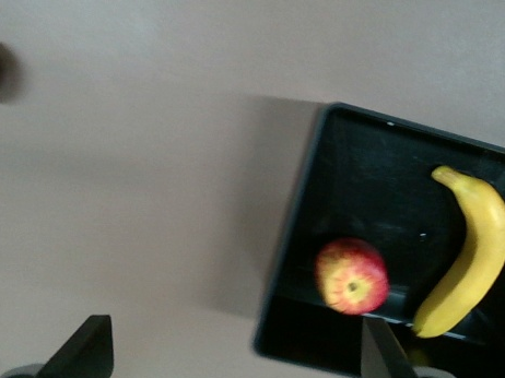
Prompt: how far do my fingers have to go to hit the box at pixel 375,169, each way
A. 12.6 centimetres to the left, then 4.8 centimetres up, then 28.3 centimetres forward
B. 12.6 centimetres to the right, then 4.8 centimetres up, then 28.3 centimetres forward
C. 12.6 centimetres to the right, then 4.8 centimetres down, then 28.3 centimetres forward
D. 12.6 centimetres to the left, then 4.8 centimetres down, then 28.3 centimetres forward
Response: B. 12.6 centimetres to the right, then 4.8 centimetres up, then 28.3 centimetres forward

